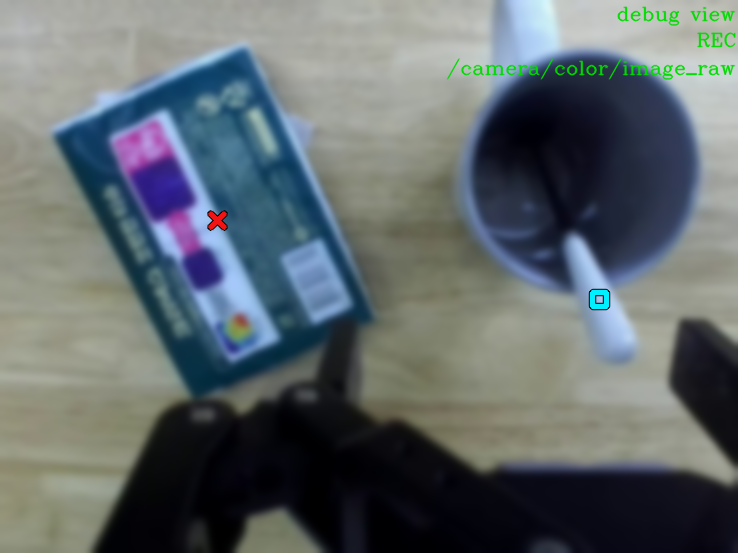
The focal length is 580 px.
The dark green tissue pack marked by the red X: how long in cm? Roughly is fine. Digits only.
16

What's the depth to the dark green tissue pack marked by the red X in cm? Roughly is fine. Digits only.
30

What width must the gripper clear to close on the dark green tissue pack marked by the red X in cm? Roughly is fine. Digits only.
11

